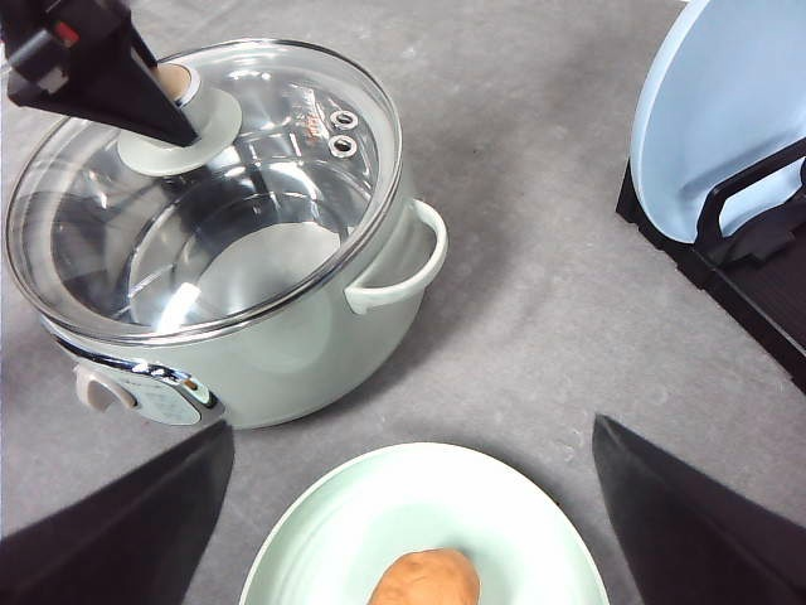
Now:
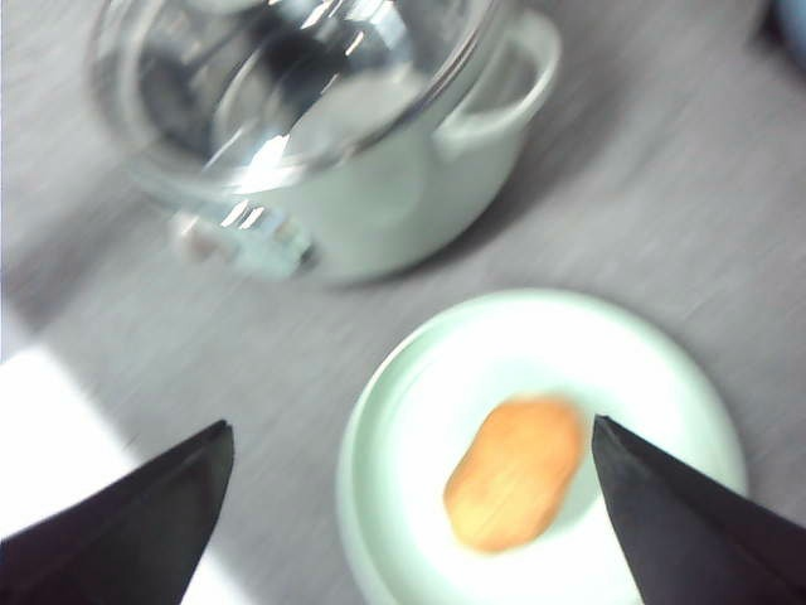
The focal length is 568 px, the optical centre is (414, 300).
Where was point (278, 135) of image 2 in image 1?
[193, 276]
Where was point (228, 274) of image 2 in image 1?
[127, 413]
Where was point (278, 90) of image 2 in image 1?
[199, 231]
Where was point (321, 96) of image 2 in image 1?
[239, 240]
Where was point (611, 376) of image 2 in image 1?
[506, 524]
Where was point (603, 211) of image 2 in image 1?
[498, 359]
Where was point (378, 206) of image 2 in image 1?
[284, 358]
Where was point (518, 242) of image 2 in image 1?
[421, 386]
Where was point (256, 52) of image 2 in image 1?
[177, 200]
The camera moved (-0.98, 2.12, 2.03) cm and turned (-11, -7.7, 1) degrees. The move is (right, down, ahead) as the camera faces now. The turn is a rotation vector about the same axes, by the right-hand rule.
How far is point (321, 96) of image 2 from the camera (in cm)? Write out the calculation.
In image 1: (239, 240)
Lens distortion: small
With the camera's turn undone = (239, 240) rotated by (11, 7.7, -1) degrees = (313, 132)
Parallax in y = 132 - 96 = 36 px
Pixels from centre = 132 - 300 = -168 px
Depth = (focal length · move down - pixels from centre · move ahead) / parallax = (568 · 2.12 - (-168) · 2.03) / 36 = (1204.16 - (-341.04)) / 36 = 1545.2 / 36 = 42.9 cm
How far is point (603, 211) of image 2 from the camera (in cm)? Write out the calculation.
In image 1: (498, 359)
Lens distortion: small
With the camera's turn undone = (498, 359) rotated by (11, 7.7, -1) degrees = (578, 247)
Parallax in y = 247 - 211 = 36 px
Pixels from centre = 247 - 300 = -53 px
Depth = (focal length · move down - pixels from centre · move ahead) / parallax = (568 · 2.12 - (-53) · 2.03) / 36 = (1204.16 - (-107.59)) / 36 = 1311.75 / 36 = 36.4 cm
